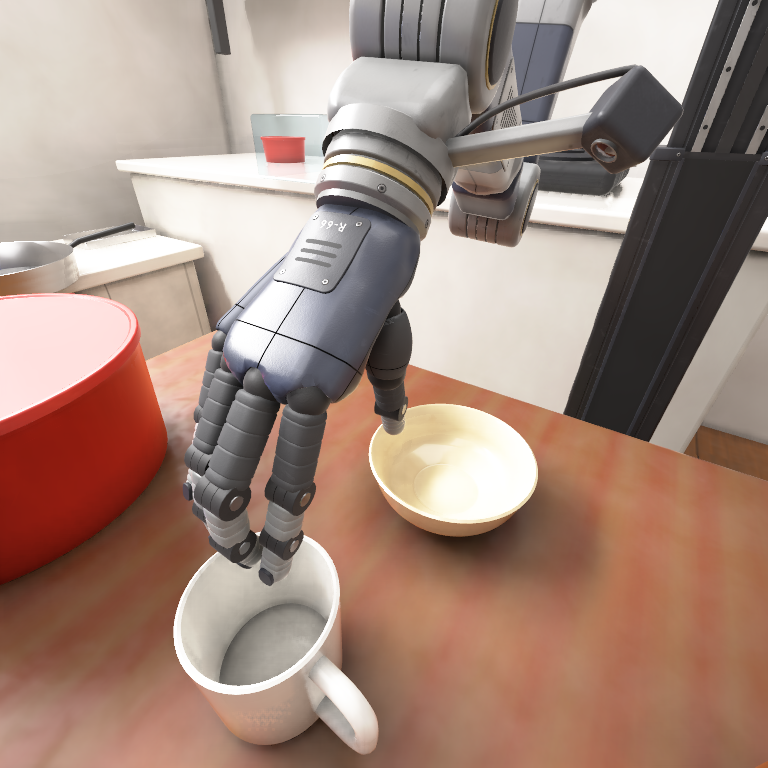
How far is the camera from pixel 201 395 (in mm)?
185

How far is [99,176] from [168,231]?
0.578m

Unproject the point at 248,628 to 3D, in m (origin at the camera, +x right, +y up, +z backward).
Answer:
(-0.088, -0.160, -0.254)

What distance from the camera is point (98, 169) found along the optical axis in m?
1.842

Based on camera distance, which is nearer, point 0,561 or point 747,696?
point 747,696

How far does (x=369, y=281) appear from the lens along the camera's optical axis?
0.163m

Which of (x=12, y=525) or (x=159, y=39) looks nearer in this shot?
(x=12, y=525)

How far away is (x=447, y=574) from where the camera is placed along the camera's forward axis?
0.960 feet

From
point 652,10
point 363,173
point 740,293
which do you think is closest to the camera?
point 363,173

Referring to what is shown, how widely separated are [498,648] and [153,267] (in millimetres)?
1597

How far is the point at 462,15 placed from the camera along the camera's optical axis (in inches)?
6.39

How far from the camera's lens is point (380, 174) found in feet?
0.553

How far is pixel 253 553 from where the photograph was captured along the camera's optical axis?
0.182 metres

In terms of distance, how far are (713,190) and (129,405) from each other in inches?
29.89

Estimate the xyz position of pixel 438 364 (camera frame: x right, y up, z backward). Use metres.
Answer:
(0.172, 0.062, -1.227)

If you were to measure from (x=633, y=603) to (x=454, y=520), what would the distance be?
0.142m

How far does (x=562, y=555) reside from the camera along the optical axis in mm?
307

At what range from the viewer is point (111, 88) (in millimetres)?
1790

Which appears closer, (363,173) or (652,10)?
(363,173)

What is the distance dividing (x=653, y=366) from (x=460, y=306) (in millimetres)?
519

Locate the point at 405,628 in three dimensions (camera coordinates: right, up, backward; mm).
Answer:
(14, -164, -261)

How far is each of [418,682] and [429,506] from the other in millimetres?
127

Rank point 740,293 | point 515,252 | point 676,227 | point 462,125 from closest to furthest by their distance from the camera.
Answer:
point 462,125 < point 676,227 < point 740,293 < point 515,252
